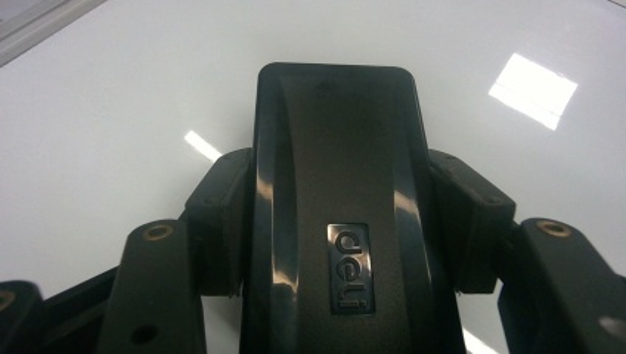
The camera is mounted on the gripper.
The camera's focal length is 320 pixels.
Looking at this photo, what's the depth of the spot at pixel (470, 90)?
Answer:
131 mm
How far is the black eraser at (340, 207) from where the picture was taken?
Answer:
80 mm
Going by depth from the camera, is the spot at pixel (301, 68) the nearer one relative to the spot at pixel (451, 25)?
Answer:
Yes
